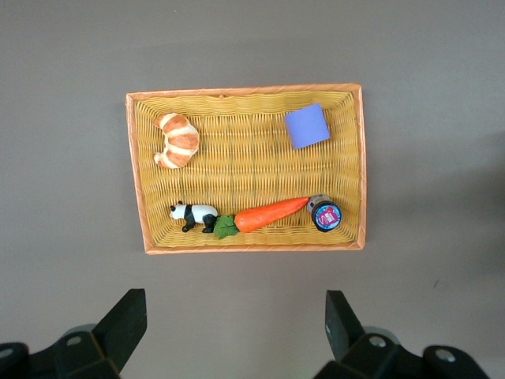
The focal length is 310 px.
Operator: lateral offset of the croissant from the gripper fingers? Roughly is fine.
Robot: 12 cm left.
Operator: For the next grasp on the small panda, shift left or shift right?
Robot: Left.
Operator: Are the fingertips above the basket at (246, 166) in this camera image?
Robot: No.
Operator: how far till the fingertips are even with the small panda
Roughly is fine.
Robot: 41 cm.
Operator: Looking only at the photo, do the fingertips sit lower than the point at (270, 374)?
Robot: No.
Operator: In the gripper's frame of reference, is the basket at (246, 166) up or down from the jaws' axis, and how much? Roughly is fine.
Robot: 8 cm up.
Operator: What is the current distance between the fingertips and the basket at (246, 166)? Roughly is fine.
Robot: 43 cm.
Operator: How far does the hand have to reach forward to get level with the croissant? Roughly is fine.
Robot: 38 cm.
